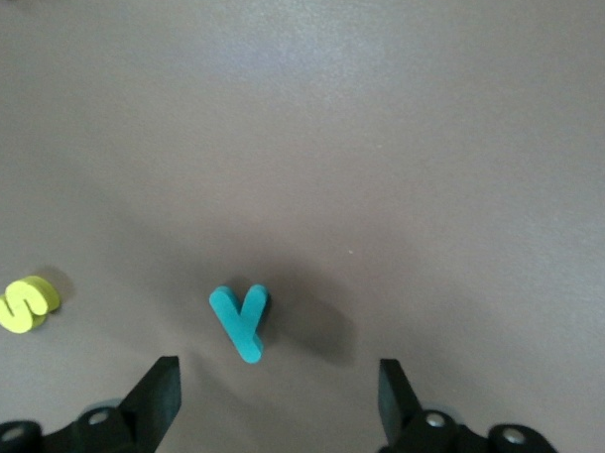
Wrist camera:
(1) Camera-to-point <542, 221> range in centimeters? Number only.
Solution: 16
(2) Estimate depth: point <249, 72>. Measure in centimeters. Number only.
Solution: 15
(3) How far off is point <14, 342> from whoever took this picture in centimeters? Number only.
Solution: 17
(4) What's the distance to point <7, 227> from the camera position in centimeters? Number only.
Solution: 17
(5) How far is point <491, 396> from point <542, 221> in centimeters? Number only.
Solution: 8
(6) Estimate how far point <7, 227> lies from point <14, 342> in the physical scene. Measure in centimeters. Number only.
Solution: 5
